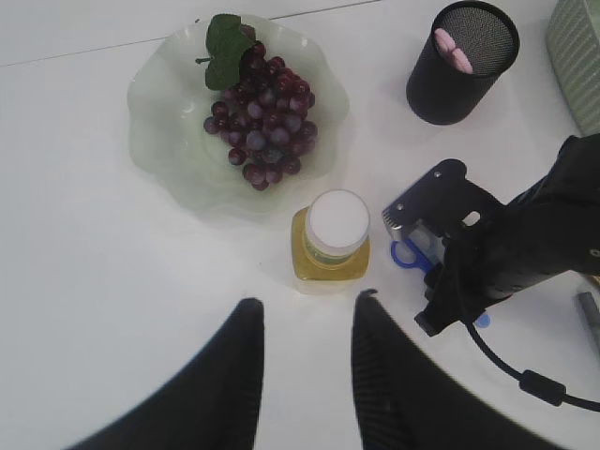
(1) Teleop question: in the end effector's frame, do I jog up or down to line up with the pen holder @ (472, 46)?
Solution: up
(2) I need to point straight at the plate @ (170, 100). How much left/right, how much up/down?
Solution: left: 0.144 meters, then up: 0.004 meters
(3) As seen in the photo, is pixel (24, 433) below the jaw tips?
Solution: yes
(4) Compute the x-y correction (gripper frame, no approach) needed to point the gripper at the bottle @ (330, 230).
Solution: right: 0.015 meters, then down: 0.039 meters
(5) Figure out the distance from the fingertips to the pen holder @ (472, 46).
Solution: 0.413 meters
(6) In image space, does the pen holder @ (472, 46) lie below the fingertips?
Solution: no
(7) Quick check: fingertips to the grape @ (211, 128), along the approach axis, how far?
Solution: 0.387 meters
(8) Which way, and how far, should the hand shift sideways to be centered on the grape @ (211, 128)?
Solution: left: 0.099 meters
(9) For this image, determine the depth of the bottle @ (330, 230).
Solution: 0.279 meters
